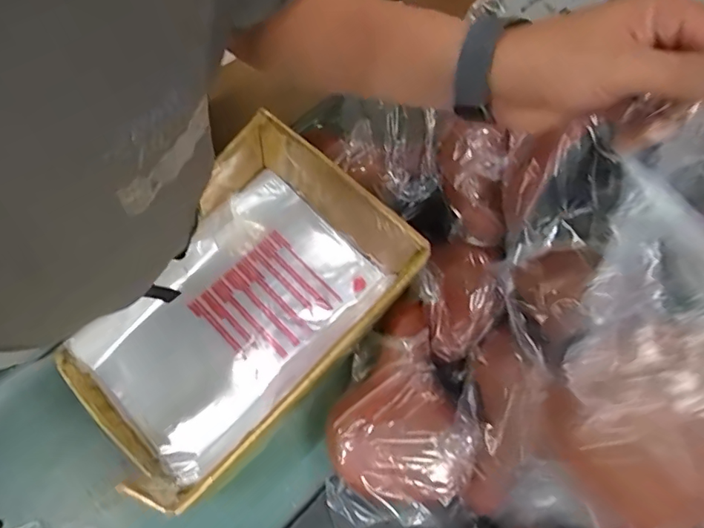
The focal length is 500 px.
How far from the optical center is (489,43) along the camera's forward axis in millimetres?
302

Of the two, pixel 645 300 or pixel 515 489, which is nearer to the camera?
pixel 645 300

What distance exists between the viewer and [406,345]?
63.8cm

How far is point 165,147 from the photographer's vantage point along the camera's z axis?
0.292m

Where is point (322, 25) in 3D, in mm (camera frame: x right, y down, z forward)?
(-26, -205, 416)

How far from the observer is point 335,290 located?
74.2cm

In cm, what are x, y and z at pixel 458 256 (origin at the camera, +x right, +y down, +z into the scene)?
(14.2, -1.1, 67.7)

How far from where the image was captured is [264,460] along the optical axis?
0.746 meters

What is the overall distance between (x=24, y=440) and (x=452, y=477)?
0.578 m

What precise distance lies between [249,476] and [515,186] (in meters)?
0.550

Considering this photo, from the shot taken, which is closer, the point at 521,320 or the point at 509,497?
the point at 521,320

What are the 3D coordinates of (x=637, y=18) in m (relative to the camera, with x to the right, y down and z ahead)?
(0.158, -0.137, 0.281)

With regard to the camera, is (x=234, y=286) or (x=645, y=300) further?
(x=234, y=286)

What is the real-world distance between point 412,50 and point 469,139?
0.819ft

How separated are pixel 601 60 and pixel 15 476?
31.71 inches

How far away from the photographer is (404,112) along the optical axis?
68.2 cm

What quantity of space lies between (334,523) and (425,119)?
553mm

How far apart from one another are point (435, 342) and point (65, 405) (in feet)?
1.759

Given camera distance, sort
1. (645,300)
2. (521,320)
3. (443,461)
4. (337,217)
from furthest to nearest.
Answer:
(337,217)
(443,461)
(521,320)
(645,300)

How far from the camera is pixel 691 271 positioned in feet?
1.078

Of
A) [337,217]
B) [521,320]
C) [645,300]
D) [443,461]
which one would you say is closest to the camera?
[645,300]

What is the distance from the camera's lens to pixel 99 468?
689mm

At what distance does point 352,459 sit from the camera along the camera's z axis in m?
0.624
